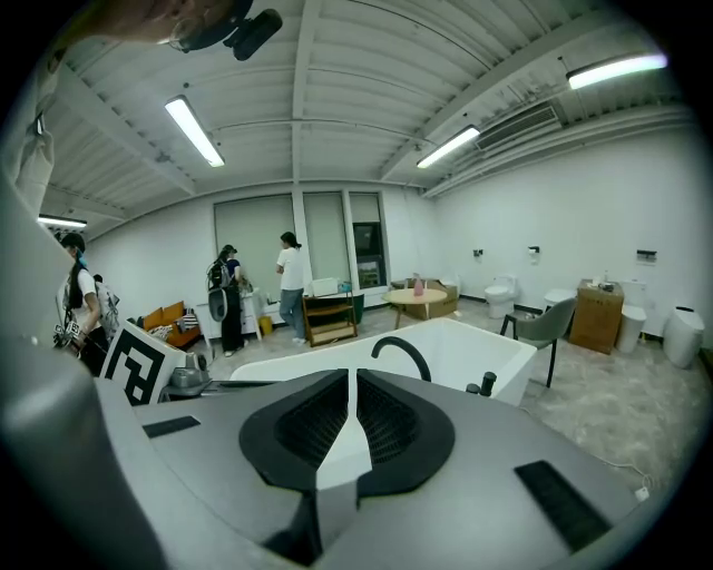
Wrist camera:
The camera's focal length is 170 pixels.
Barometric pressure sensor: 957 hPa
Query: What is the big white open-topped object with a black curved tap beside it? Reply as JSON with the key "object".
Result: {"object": "bathtub"}
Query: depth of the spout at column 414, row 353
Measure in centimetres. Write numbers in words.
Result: Thirty-eight centimetres
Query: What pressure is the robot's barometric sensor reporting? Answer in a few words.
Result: 957 hPa
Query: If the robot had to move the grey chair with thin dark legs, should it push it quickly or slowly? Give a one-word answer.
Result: Slowly
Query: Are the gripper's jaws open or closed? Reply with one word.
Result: Closed
